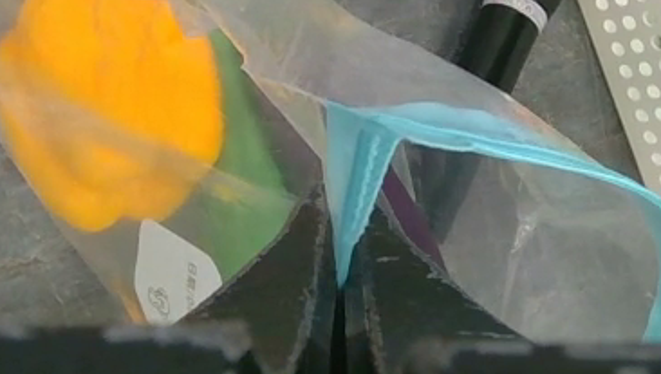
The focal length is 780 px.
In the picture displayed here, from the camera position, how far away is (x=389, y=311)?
8.5cm

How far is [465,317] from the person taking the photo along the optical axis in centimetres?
8.3

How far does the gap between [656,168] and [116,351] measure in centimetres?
50.7

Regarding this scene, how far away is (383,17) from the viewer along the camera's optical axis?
416 mm

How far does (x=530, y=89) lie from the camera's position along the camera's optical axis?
0.463 metres

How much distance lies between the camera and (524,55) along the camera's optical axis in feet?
1.374

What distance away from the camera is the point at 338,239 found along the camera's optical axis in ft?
0.362

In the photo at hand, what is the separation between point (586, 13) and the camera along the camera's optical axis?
480 millimetres

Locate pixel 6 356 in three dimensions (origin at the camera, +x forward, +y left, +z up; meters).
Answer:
(0.035, 0.014, -0.007)

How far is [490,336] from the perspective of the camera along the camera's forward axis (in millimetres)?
76

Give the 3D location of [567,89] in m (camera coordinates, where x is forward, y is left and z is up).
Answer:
(0.478, -0.148, 0.061)

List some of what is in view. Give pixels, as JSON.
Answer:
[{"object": "zipper", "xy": [515, 136]}]
